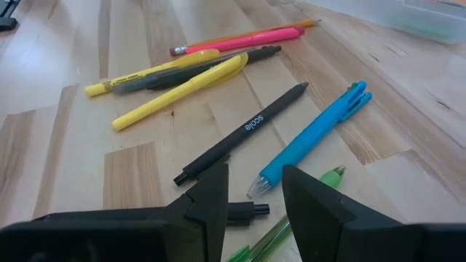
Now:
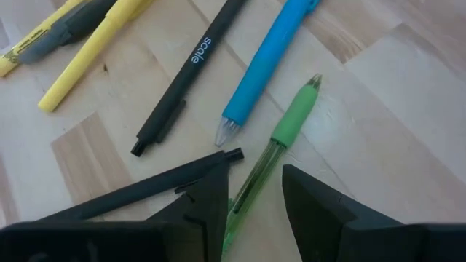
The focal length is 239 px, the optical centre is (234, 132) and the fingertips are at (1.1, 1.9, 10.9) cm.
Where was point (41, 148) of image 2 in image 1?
[96, 155]
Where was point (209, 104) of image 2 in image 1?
[249, 163]
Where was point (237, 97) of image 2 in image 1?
[275, 164]
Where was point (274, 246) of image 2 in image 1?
out of view
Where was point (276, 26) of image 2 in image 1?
[314, 123]
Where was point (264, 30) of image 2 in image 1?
[304, 123]
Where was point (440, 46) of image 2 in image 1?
[442, 175]
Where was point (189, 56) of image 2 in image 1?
[243, 124]
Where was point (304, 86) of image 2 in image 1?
[330, 171]
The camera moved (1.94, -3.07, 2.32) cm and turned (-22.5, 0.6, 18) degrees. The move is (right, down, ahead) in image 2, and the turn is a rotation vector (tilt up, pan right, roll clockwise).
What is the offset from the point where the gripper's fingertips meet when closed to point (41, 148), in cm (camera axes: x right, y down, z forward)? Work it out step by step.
Same point in image 1: (96, 155)
Lens distortion: small
With the camera's turn undone = (96, 155) rotated by (22.5, -0.6, -18) degrees = (91, 104)
Parallax in x = 91 - 41 = 50 px
Pixels from centre = 91 - 234 = -143 px
Depth = (focal length × move right - pixels from centre × move ahead) / parallax = (239 × 1.94 - (-143) × 2.32) / 50 = (463.66 - (-331.76)) / 50 = 795.42 / 50 = 15.9 cm
Right of the camera ≈ -13.0 cm
Down from the camera ≈ 1.1 cm
From the fingertips = (right, down, depth) - fingertips = (-13.0, 1.1, 15.9) - (1.1, 1.9, 10.9) = (-14.1, -0.8, 5.0) cm
Is that point where the fingertips would close? no
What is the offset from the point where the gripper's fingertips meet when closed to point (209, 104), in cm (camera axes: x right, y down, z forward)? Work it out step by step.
Same point in image 1: (249, 163)
Lens distortion: small
With the camera's turn undone = (249, 163) rotated by (22.5, -0.6, -18) degrees = (241, 63)
Parallax in y = 63 - 104 = -41 px
Pixels from centre = 63 - 132 = -69 px
Depth = (focal length × move down - pixels from centre × move ahead) / parallax = (239 × (-3.07) - (-69) × 2.32) / (-41) = (-733.73 - (-160.08)) / (-41) = -573.65 / (-41) = 14.0 cm
Right of the camera = (x - centre x) × depth / focal length = (209 - 234) × 14.0 / 239 = -1.5 cm
Down from the camera = (y - centre y) × depth / focal length = (104 - 132) × 14.0 / 239 = -1.6 cm
From the fingertips = (right, down, depth) - fingertips = (-1.5, -1.6, 14.0) - (1.1, 1.9, 10.9) = (-2.6, -3.5, 3.1) cm
Is that point where the fingertips would close? no
